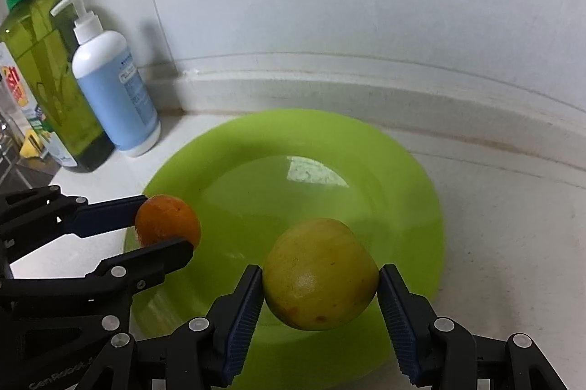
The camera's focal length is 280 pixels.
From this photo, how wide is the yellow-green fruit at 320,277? 4.5 centimeters
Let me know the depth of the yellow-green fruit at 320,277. 9.9 centimeters
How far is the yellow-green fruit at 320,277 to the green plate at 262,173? 13.6 centimeters
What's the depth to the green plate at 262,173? 21.8 centimeters
